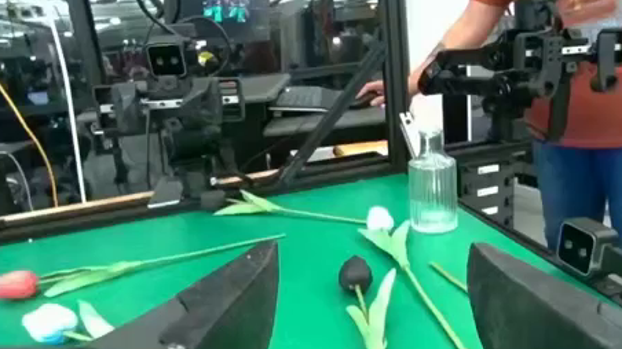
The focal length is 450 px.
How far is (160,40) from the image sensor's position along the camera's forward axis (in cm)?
57.5

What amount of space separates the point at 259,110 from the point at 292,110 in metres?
0.095

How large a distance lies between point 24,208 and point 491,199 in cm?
210.3

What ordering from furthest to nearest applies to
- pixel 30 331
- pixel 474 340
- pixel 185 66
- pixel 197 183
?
pixel 197 183 > pixel 185 66 > pixel 30 331 > pixel 474 340

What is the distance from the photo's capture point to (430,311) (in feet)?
1.309

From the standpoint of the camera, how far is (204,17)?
1113 mm

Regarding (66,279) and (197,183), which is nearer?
(66,279)

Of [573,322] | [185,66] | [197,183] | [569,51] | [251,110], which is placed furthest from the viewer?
[251,110]

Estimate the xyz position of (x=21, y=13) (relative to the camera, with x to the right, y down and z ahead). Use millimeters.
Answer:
(-1845, -1031, 2947)

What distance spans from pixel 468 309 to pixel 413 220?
188 mm

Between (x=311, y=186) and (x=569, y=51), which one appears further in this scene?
(x=311, y=186)

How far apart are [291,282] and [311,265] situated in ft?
0.121

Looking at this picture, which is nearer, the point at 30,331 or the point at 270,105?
the point at 30,331

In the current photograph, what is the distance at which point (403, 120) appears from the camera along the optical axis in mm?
750

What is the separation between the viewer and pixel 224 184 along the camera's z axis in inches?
30.80

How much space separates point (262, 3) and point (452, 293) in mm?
1292

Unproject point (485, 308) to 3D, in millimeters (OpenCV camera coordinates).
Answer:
(37, 29, 93)

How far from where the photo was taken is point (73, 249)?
0.645 metres

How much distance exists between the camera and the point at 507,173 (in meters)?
0.883

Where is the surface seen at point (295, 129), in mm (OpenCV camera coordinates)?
(-36, -106, 1064)

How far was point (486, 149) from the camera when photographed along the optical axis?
2.800 feet

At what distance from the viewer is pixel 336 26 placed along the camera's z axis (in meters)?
3.837

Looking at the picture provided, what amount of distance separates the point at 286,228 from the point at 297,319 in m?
0.215
